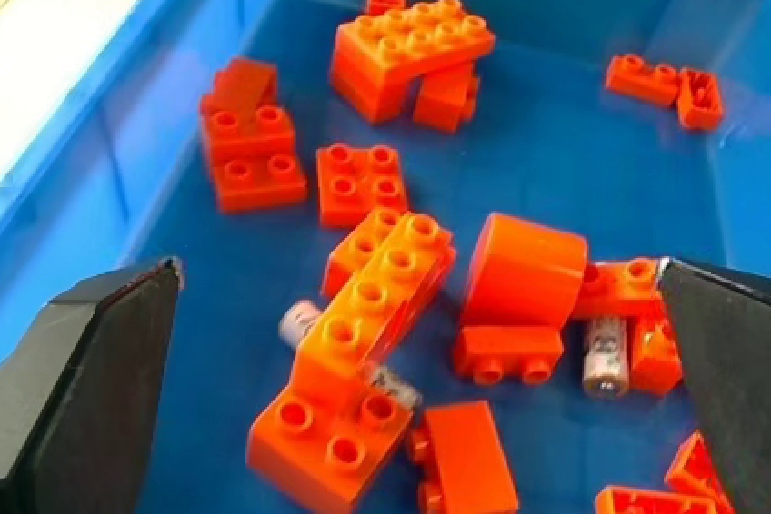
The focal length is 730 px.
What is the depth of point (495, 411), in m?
0.21
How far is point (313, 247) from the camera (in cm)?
23.6
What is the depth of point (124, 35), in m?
0.20
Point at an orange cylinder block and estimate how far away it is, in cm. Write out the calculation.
Pixel: (526, 273)
Opposite edges: (469, 265), (576, 294)
Size in pixels = sqrt((576 - 469)^2 + (294 - 265)^2) = 111 px
True size: about 3.2 cm
Depth = focal length * true size / size in pixels = 730 * 3.2 / 111 = 21.0 cm
